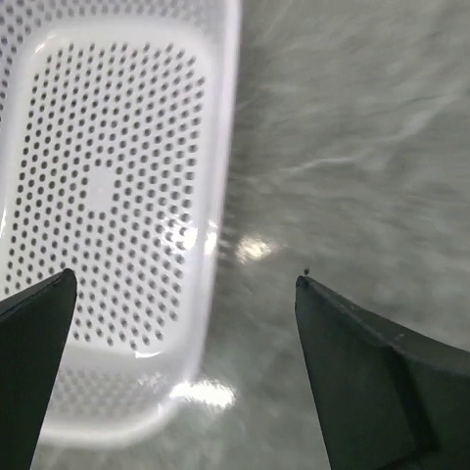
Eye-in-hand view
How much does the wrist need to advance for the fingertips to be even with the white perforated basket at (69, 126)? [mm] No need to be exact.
215

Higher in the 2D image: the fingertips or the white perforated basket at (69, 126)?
the white perforated basket at (69, 126)

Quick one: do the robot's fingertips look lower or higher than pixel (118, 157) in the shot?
lower

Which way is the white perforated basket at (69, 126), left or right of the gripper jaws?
left

